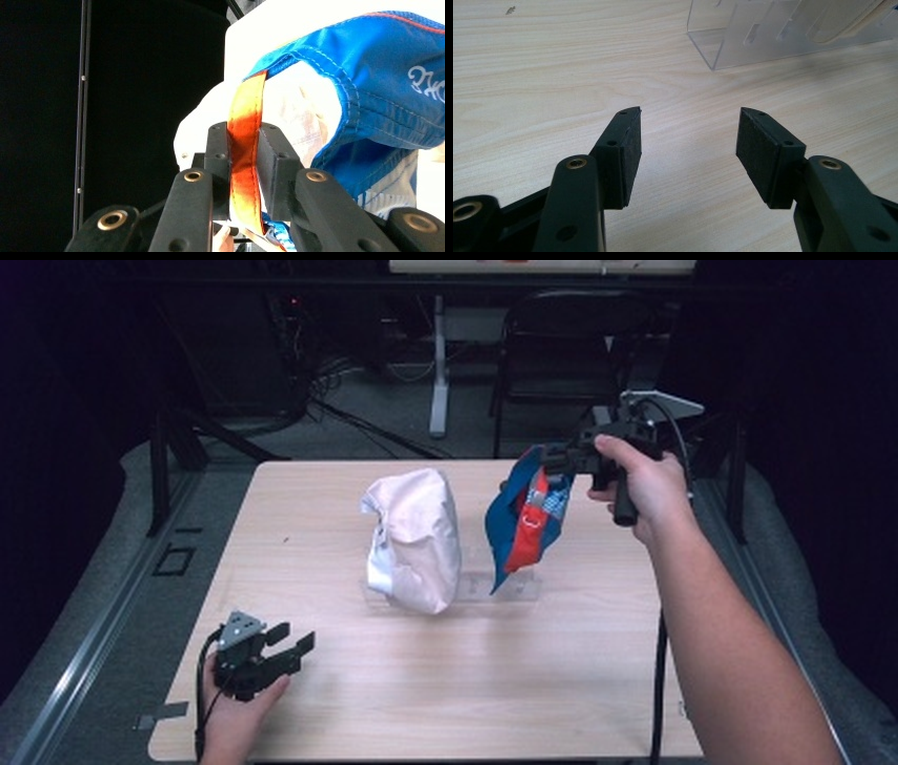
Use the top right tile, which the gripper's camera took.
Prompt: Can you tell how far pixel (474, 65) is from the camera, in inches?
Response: about 7 inches

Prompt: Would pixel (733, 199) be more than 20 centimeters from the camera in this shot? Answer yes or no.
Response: no

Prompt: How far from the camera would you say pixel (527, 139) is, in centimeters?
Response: about 16 centimeters

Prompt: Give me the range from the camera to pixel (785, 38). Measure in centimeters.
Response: about 22 centimeters

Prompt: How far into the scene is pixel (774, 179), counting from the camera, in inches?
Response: about 3 inches

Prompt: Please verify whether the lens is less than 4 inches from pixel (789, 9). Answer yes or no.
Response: no

